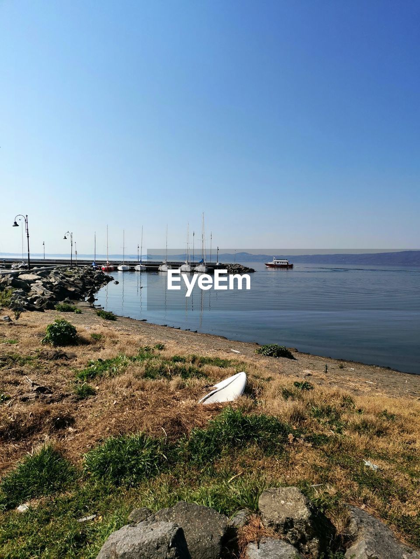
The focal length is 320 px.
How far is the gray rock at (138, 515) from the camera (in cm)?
381.8
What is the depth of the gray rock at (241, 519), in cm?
390.0
